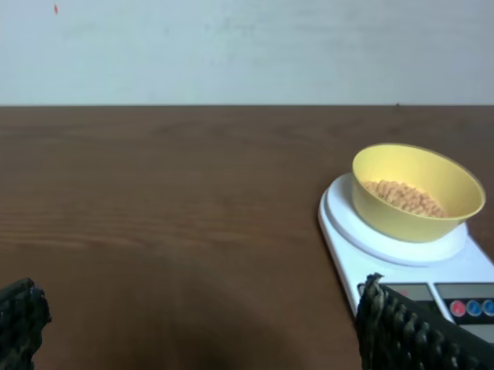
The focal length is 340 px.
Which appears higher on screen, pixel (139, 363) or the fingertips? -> the fingertips
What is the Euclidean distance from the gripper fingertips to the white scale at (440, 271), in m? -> 0.320
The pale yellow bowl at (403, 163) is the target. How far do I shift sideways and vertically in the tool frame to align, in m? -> right: 0.225, down: 0.070
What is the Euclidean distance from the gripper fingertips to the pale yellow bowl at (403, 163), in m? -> 0.363
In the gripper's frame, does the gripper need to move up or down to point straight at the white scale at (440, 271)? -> down
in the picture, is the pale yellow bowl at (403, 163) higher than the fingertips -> yes
